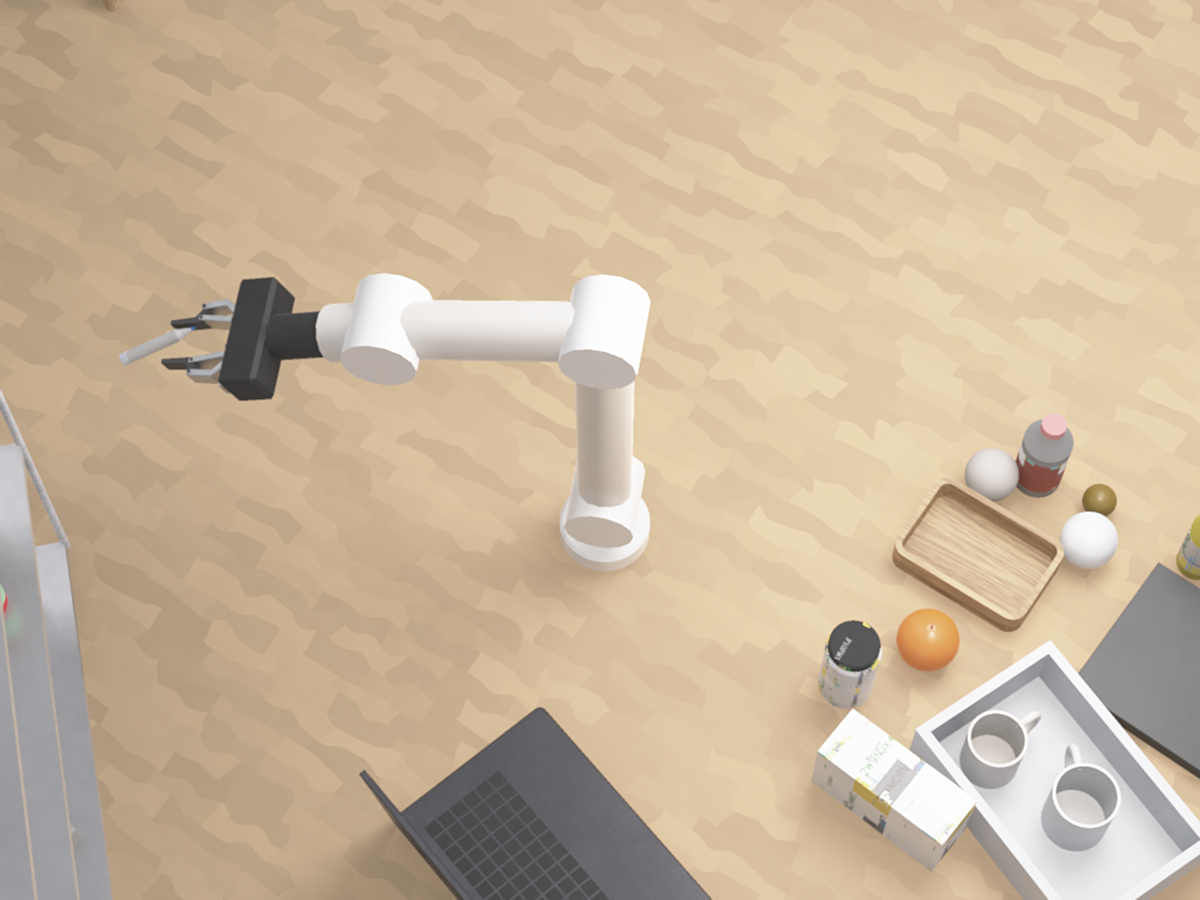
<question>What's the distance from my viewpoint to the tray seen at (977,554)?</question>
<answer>3.03m.</answer>
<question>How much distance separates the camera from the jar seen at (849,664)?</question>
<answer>2.83m.</answer>
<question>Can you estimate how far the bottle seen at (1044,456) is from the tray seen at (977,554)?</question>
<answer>0.15m.</answer>
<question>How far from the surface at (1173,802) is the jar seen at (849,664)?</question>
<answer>0.40m.</answer>
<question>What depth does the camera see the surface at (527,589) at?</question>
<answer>3.01m.</answer>
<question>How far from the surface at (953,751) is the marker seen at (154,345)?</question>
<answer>1.05m.</answer>
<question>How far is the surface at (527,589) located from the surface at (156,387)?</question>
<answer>0.56m.</answer>
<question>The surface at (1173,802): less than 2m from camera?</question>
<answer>Nope.</answer>
